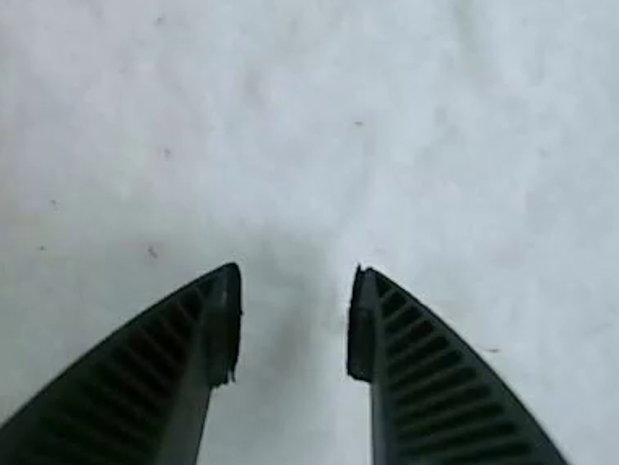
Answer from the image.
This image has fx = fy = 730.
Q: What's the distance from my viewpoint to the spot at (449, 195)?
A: 196 mm
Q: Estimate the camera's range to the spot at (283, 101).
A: 192 mm
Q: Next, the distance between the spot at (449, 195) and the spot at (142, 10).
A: 95 mm
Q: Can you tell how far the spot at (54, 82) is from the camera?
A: 187 mm
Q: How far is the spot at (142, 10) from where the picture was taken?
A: 190 mm
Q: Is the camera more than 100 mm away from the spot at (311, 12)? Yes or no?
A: yes
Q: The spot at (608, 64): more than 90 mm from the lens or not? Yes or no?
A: yes
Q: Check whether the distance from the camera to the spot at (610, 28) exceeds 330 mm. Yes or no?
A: no
